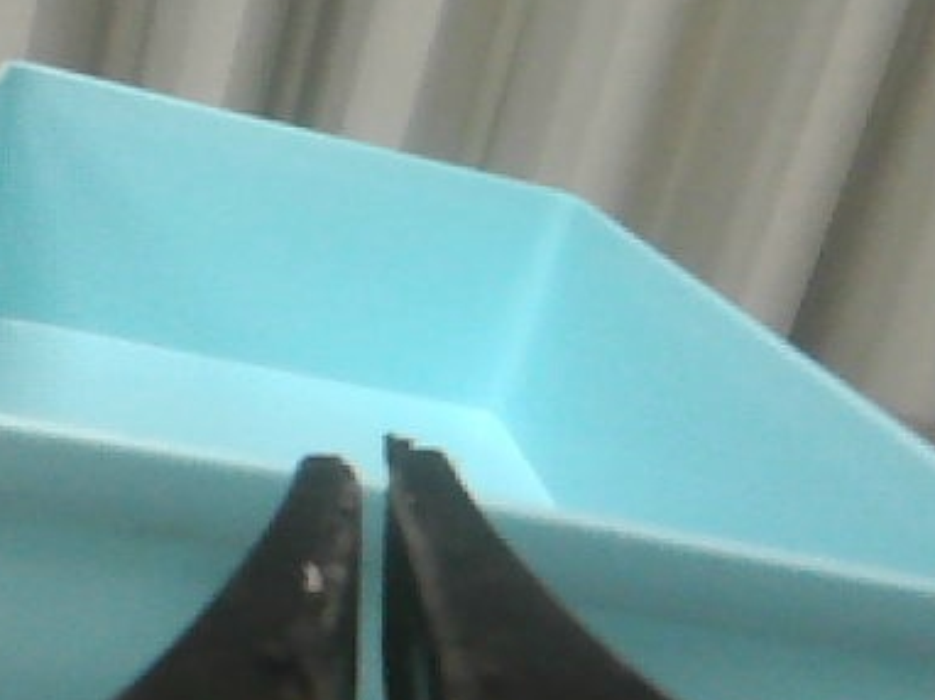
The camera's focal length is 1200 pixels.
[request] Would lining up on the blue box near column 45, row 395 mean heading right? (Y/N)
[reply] N
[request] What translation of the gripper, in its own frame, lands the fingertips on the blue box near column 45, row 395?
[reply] 10.6 cm left, 11.6 cm down and 27.1 cm forward
